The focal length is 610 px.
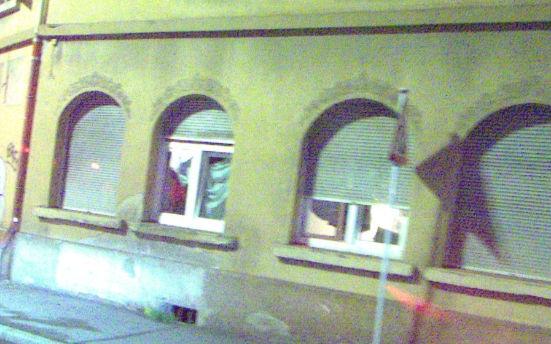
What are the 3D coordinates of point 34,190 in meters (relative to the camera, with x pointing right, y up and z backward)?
(-3.82, -0.26, -9.30)

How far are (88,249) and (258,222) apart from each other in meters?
2.74

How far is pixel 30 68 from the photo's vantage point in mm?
9851

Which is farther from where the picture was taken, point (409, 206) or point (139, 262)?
point (139, 262)

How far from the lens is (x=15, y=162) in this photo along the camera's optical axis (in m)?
9.77

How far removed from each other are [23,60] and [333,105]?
18.5ft

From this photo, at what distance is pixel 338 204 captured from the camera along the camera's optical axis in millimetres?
8240

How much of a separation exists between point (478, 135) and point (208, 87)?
11.2 feet

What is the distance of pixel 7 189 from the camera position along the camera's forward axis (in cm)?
988

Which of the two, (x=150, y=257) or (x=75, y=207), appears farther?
(x=75, y=207)

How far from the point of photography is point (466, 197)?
7.12 m

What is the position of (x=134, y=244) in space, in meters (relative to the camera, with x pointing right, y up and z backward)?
(-2.02, -0.99, -8.47)

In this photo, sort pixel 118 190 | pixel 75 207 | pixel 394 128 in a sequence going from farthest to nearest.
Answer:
pixel 75 207, pixel 118 190, pixel 394 128

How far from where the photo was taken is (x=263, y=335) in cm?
753

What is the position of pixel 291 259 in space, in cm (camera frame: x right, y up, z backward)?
(19, -106, -759)

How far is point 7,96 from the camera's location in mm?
10329

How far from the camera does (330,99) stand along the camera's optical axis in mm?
7636

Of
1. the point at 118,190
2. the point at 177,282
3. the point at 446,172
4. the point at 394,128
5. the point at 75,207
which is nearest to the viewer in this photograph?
the point at 446,172

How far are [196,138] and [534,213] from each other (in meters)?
4.32

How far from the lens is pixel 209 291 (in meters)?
7.87

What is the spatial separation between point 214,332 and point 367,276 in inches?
79.9

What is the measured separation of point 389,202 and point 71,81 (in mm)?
5111

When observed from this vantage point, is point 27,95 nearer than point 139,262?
No
